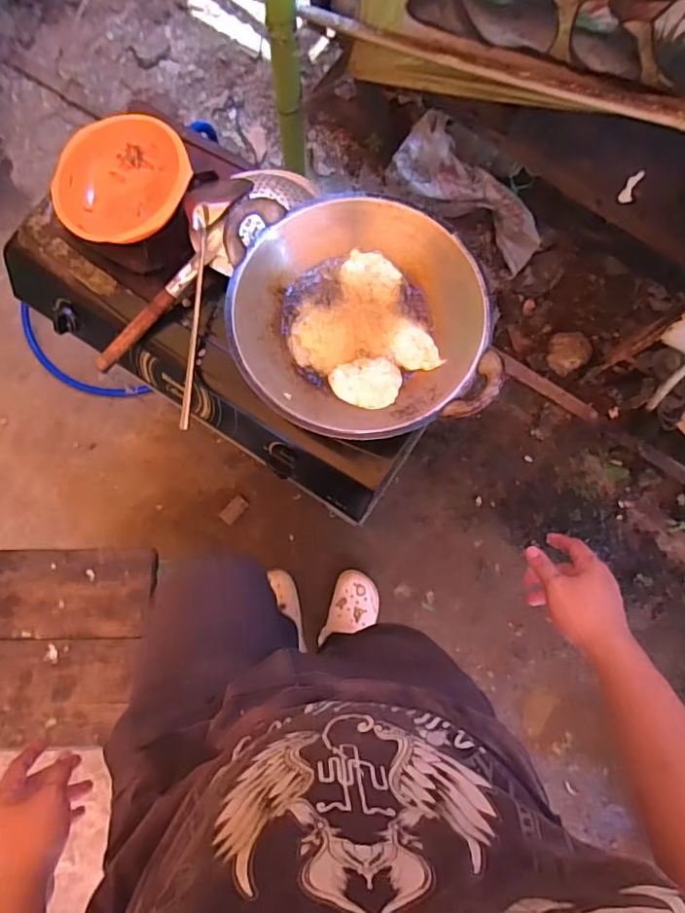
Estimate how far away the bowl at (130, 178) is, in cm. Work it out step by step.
Endpoints: (51, 179), (192, 178)
Real size ≈ 20.3 cm
Size in pixels = sqrt((192 - 51)^2 + (179 - 178)^2) = 141 px
Focal length ≈ 540 px
Depth = focal length * real size / size in pixels = 540 * 20.3 / 141 = 77.7 cm
